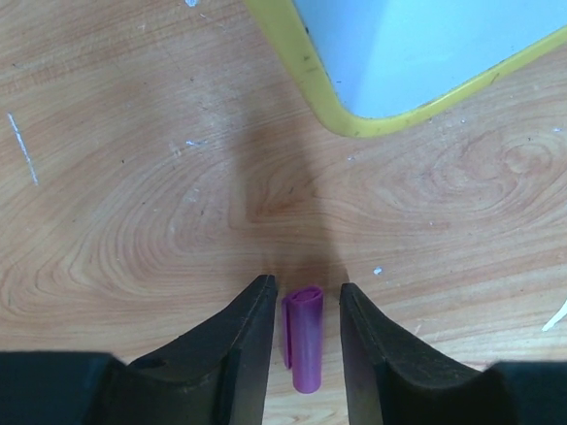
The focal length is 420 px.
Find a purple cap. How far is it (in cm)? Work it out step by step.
Location: (304, 301)
Edge pixels: (284, 339), (323, 340)
Span in pixels = √((323 − 284)² + (340 − 339)²) = 39 px
Real span ≈ 1.4 cm
Distance = focal length × real span ÷ span in pixels = 420 × 1.4 ÷ 39 = 15.1 cm
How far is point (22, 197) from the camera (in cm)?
13.8
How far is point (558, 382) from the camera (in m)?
0.03
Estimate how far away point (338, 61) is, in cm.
6.9
